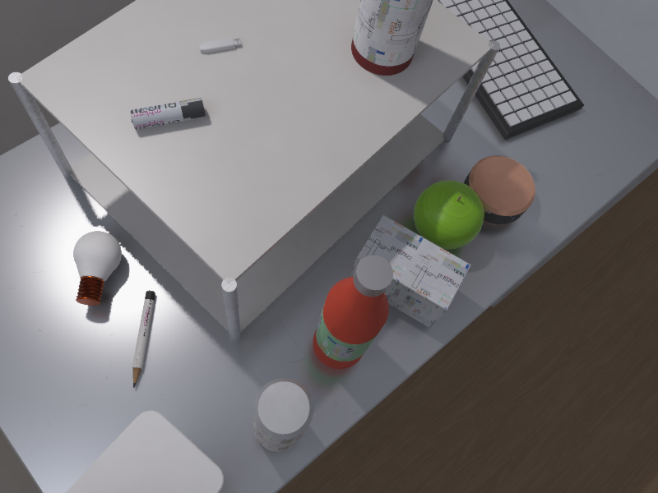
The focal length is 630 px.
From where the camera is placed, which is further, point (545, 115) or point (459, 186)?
point (545, 115)

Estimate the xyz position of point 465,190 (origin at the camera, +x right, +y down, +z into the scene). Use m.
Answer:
(0.157, -0.065, 0.724)

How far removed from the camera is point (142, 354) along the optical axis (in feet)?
2.21

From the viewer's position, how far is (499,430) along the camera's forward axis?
1520mm

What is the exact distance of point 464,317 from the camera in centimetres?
74.1

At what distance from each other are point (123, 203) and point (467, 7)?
557mm

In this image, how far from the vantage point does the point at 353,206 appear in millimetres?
774

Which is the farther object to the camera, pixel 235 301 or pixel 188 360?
pixel 188 360

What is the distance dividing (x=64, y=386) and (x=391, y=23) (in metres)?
0.49

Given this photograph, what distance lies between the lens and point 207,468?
1.690ft

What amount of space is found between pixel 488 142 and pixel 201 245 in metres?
0.46

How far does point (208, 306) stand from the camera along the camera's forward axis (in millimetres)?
706

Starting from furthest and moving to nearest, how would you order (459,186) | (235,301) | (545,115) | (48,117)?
(48,117)
(545,115)
(459,186)
(235,301)

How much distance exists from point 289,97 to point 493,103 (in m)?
0.35

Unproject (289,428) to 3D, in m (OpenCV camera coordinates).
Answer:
(-0.034, 0.157, 0.541)

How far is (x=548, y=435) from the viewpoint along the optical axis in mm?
1528

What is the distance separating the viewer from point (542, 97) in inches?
33.81
